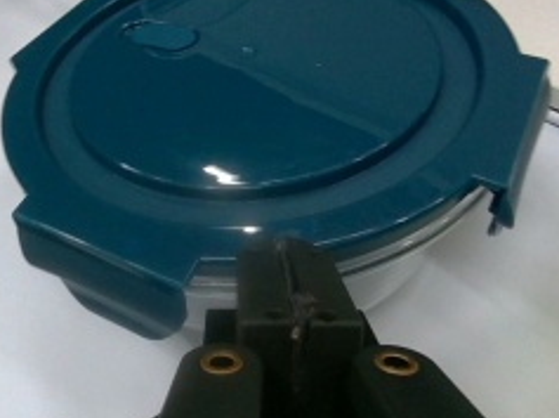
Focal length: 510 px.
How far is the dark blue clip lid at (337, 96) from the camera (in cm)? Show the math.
Real size ≈ 12.9 cm
Opposite edges: (28, 194), (511, 42)
Size in the image = √((511 − 28)² + (194 − 42)²) = 506 px
Distance from the camera = focal length × real size / size in the image = 510 × 12.9 / 506 = 13.0 cm
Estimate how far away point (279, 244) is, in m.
0.096
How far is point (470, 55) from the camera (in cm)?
13.8
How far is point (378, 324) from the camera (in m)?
0.168
